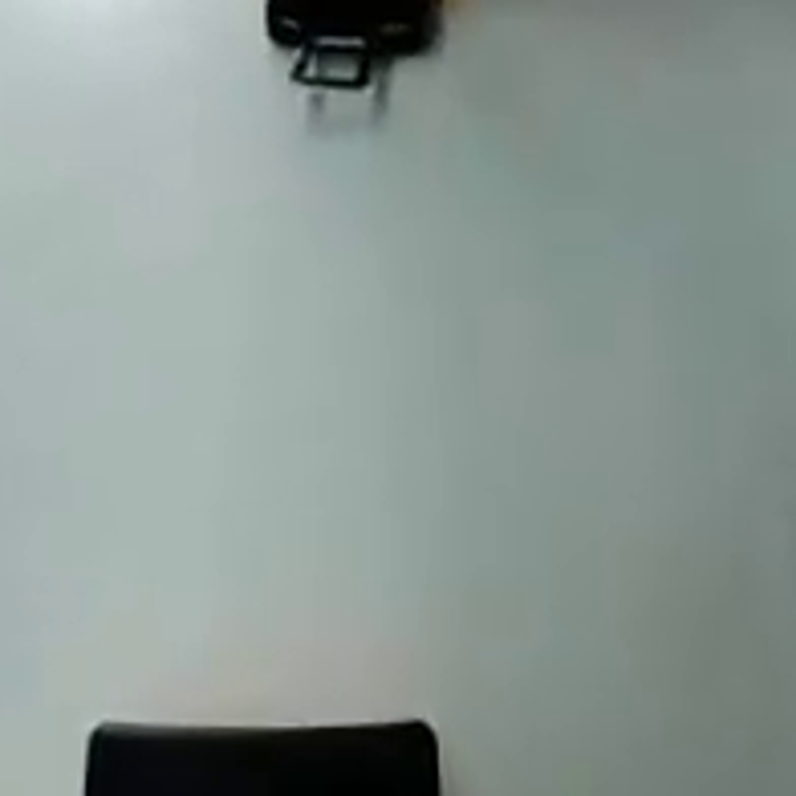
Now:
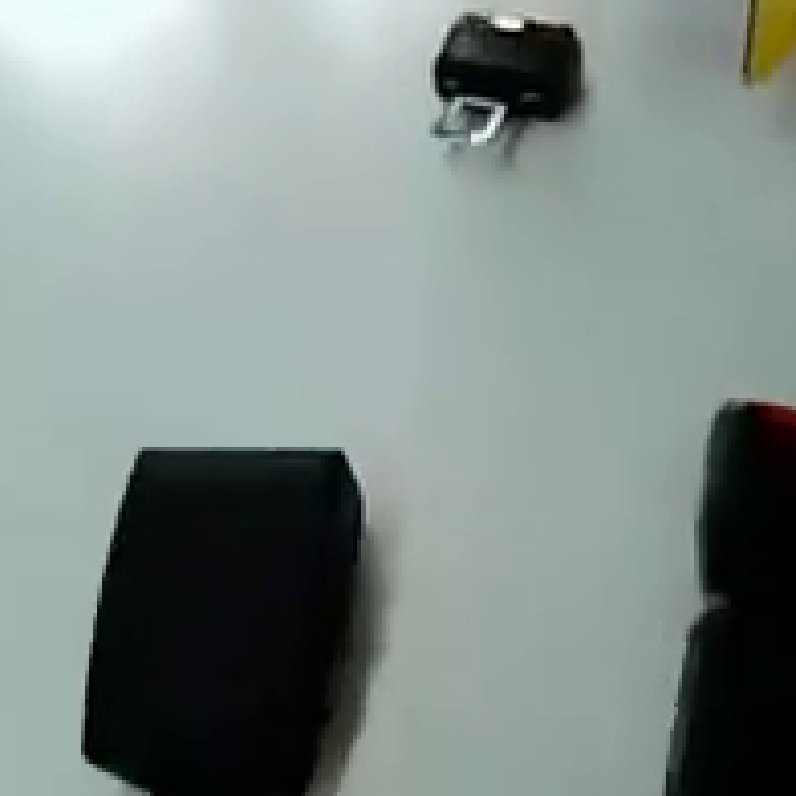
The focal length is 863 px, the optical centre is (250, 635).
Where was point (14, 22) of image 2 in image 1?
out of view
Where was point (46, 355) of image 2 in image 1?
out of view
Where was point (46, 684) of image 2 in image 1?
out of view
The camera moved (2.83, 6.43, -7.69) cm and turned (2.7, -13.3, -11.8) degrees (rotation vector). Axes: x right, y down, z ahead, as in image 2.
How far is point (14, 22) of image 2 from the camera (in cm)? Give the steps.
Match in image 1: out of view, so can't triangulate
Depth ≈ 42.0 cm
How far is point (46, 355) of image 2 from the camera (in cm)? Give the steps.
Match in image 1: out of view, so can't triangulate
Depth ≈ 26.1 cm
